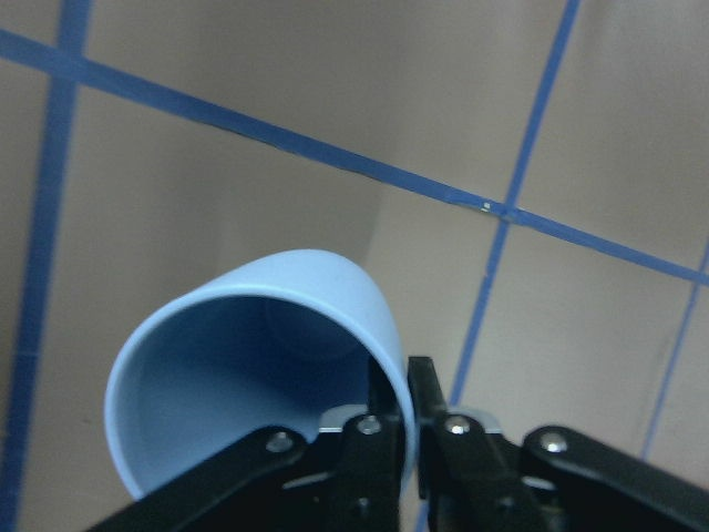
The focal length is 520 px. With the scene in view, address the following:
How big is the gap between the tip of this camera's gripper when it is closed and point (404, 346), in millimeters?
163

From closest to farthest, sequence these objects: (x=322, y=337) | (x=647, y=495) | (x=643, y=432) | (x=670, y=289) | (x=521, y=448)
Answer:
(x=647, y=495), (x=521, y=448), (x=322, y=337), (x=670, y=289), (x=643, y=432)

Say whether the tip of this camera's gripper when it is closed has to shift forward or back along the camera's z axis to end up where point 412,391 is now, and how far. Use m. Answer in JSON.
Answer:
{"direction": "back", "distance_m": 0.019}

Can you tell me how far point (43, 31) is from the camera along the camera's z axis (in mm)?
178

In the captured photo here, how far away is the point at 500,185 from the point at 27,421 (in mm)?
279

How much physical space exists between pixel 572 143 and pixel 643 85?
8.6 cm

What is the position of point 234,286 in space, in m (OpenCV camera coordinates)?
(-0.032, 0.005, 0.128)

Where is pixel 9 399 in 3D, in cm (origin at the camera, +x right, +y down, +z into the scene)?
(-14.2, 5.4, 20.6)

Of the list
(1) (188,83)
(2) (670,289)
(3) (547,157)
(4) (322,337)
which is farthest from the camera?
(2) (670,289)

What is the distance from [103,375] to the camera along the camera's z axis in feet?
0.73

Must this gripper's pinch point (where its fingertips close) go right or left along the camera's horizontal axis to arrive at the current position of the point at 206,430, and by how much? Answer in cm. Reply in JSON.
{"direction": "left", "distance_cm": 6.2}

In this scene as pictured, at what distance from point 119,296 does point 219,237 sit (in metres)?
0.05

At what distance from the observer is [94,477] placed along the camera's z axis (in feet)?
0.77

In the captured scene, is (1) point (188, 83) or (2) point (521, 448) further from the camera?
(1) point (188, 83)

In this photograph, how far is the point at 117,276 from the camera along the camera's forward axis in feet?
0.71

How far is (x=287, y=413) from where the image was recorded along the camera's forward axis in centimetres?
19.9

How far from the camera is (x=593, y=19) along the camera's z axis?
1.099 feet

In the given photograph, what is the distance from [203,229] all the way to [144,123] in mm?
50

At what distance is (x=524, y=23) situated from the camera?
11.92 inches

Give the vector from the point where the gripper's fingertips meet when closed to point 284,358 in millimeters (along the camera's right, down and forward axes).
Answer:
(-47, 3, 71)

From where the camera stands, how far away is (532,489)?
85 mm

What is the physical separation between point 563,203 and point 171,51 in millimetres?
279

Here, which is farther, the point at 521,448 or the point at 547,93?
the point at 547,93

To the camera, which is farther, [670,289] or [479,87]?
[670,289]

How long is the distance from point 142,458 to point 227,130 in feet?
0.45

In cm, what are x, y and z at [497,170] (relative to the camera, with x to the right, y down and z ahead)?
(8.4, -5.9, 32.5)

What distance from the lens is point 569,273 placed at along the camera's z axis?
1.314 feet
